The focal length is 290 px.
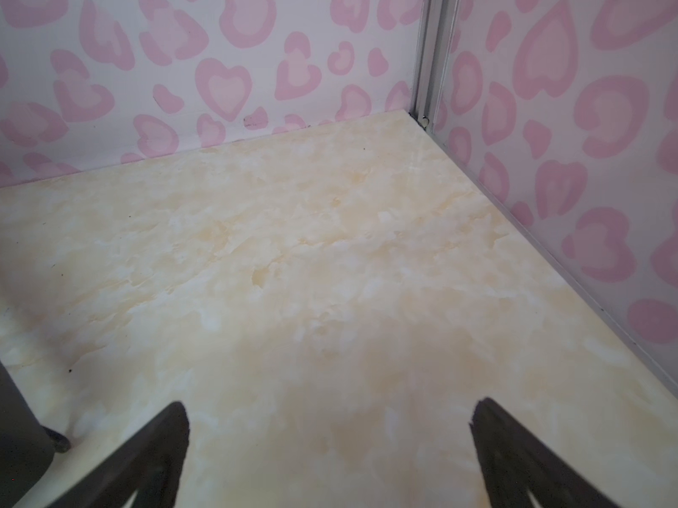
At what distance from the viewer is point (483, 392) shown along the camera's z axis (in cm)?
18.4

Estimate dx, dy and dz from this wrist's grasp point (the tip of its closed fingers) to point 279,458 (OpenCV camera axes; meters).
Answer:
(-0.030, 0.061, 0.071)

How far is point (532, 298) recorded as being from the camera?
8.92 inches

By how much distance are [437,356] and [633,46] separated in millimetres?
258

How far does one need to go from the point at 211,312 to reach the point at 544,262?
0.922ft

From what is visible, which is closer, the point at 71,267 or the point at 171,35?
the point at 71,267

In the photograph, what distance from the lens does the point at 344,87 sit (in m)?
0.43

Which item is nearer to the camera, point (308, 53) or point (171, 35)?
point (171, 35)

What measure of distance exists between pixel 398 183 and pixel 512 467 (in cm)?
28.3

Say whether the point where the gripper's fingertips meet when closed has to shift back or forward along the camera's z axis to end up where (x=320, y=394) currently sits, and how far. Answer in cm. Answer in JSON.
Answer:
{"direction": "forward", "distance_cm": 9.2}

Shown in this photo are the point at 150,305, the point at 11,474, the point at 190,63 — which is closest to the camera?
the point at 11,474

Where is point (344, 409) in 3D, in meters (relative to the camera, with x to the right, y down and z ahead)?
(0.003, 0.093, 0.180)

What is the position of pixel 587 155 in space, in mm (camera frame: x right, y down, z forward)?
(220, -82, 262)

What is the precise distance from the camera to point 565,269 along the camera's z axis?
0.30 meters

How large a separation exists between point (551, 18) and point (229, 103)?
1.233ft

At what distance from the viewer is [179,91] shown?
1.236 feet

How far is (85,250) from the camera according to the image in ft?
0.91

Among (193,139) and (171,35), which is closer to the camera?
(171,35)

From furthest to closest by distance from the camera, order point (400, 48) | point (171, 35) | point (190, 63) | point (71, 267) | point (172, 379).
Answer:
point (400, 48) → point (190, 63) → point (171, 35) → point (71, 267) → point (172, 379)

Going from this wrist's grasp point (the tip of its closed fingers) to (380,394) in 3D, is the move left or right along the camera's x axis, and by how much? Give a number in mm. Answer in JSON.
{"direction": "right", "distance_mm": 32}

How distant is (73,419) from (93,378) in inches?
0.99

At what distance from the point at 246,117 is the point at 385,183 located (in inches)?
9.53

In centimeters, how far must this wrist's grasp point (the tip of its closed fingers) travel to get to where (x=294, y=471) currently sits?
9.5

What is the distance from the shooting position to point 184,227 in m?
0.29

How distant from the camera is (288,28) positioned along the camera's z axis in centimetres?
36.4

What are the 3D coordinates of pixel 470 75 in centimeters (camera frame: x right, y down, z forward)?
(16.7, -21.4, 37.2)

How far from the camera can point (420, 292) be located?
234mm
